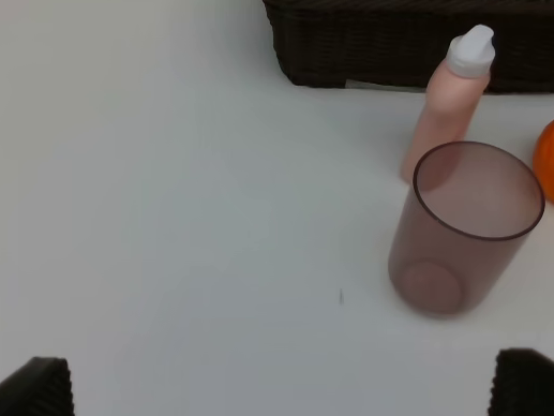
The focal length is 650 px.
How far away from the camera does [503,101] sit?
0.536 meters

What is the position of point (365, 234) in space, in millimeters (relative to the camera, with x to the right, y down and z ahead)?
(61, 18, 448)

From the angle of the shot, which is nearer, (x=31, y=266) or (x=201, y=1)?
(x=31, y=266)

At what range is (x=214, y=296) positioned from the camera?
0.411 metres

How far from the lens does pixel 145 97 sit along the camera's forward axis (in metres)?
0.510

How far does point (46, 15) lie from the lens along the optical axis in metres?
0.558

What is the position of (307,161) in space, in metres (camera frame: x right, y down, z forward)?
(0.022, -0.035, 0.483)

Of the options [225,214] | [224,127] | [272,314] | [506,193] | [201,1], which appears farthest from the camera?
[201,1]

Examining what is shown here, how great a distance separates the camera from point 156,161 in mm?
473

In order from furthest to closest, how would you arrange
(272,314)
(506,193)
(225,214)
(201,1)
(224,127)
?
(201,1) → (224,127) → (225,214) → (272,314) → (506,193)

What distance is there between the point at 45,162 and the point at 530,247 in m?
0.344

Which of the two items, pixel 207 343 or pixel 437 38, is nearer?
pixel 207 343

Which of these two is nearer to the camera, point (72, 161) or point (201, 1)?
point (72, 161)

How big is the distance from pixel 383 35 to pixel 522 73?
0.398ft

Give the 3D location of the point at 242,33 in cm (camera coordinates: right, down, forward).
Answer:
(-3.0, -15.0, 56.2)

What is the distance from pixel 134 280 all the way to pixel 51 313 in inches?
2.08

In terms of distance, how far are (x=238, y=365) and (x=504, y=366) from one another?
0.284 m

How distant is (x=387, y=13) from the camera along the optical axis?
0.454 meters

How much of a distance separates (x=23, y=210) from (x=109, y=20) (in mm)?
204

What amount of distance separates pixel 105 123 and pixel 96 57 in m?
0.074

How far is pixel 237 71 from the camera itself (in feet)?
1.755

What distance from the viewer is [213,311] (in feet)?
1.327

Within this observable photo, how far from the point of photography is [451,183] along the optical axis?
0.377m
